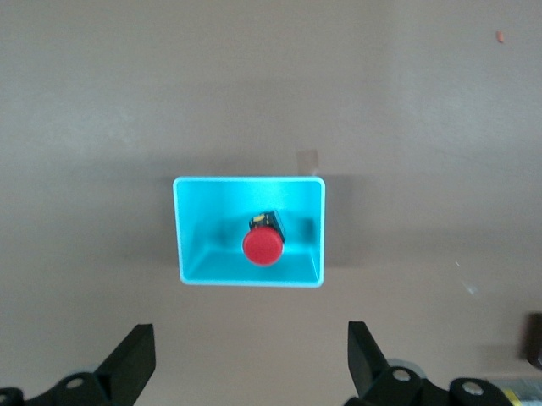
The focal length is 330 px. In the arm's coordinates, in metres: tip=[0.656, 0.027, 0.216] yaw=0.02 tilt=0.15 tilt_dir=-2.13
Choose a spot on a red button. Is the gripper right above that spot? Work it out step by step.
Red button: at (262, 243)
Where the gripper would land: (275, 239)
Gap right in the image ≈ -0.012 m
Gap up in the image ≈ -0.003 m
Image right, in the arm's axes = (cos(yaw), sin(yaw)) = (cos(0.02), sin(0.02)) = (1.000, 0.020)
Image up, in the arm's axes = (-sin(yaw), cos(yaw)) = (-0.020, 1.000)
Move = gap right · image right + gap up · image up = -0.012 · (1.000, 0.020) + (-0.003) · (-0.020, 1.000) = (-0.012, -0.003) m
Target = tip + move = (0.656, 0.027) + (-0.012, -0.003) = (0.644, 0.024) m
Length of the move = √((-0.012)² + (-0.003)²) = 0.012 m
Lined up (within 0.02 m)? 0.012 < 0.02, so yes
